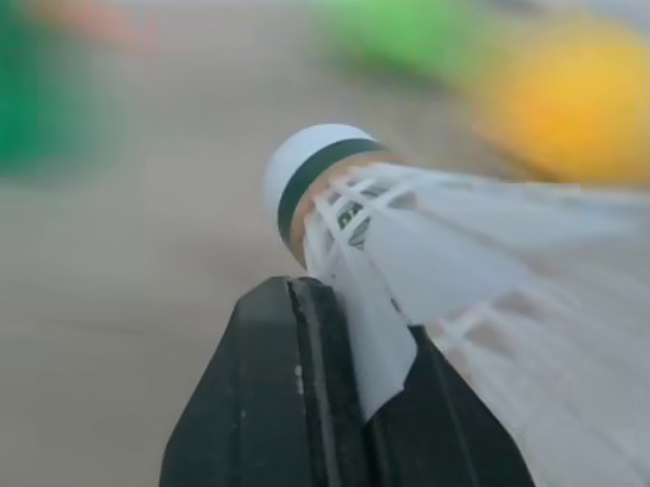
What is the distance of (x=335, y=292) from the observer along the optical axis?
3.32 inches

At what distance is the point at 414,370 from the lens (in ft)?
0.228

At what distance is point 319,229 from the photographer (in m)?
0.101

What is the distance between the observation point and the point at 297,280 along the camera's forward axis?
8.6 cm

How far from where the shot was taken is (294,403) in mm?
64

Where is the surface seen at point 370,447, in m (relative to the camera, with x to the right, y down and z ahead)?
(0.004, 0.019, 0.063)

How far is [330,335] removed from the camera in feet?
0.240

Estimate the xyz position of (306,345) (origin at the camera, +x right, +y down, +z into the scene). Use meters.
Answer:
(-0.002, 0.011, 0.071)

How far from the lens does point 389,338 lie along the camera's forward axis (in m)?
0.073

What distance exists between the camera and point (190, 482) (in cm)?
5.9

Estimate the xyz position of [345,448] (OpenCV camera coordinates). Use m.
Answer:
(0.002, 0.019, 0.062)

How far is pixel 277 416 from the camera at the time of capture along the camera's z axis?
0.206 ft
